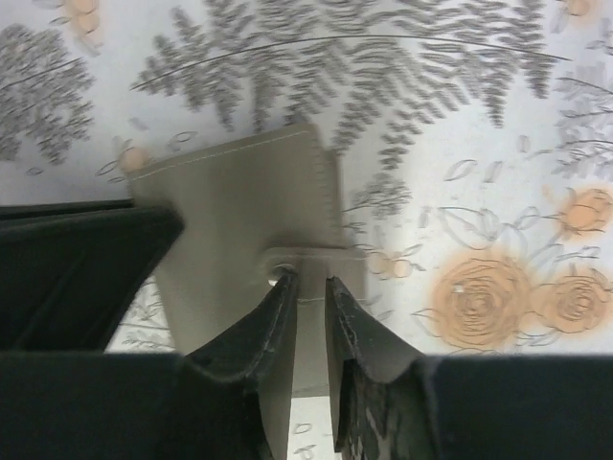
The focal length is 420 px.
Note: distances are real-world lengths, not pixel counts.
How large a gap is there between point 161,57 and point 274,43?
43 mm

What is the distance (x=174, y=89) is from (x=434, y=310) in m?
0.137

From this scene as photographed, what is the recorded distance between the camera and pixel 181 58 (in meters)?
0.157

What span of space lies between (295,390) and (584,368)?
0.534ft

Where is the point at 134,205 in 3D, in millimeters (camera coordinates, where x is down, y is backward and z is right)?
(-10, -165, -68)

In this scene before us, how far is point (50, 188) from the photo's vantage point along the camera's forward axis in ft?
0.550

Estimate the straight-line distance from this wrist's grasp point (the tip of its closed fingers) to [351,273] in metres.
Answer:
0.025

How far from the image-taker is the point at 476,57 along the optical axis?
154 millimetres

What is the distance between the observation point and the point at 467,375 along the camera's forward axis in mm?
32

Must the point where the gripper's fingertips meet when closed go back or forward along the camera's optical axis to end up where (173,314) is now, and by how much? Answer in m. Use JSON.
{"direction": "forward", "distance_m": 0.026}

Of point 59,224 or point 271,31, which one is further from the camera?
point 271,31

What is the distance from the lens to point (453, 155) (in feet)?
0.531

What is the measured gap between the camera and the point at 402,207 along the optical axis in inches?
6.55

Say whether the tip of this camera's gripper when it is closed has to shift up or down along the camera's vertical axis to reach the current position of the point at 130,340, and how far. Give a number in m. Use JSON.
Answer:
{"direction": "down", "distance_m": 0.028}

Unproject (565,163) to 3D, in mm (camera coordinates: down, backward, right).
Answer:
(-26, -161, 103)

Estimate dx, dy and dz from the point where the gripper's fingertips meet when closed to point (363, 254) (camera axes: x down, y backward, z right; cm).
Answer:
(-1.0, -2.1, 2.2)

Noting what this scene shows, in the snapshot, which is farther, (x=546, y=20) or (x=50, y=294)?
(x=546, y=20)

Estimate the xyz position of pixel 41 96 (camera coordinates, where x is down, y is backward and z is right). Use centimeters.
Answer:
(-5.2, -16.1, -10.2)

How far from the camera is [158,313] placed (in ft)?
0.582

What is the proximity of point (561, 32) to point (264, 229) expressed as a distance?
0.133m

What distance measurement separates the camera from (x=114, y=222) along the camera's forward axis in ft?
0.450

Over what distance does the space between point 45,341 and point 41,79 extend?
101mm

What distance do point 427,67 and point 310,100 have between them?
46mm

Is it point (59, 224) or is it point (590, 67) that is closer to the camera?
point (59, 224)

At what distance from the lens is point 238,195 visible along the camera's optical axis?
157 millimetres
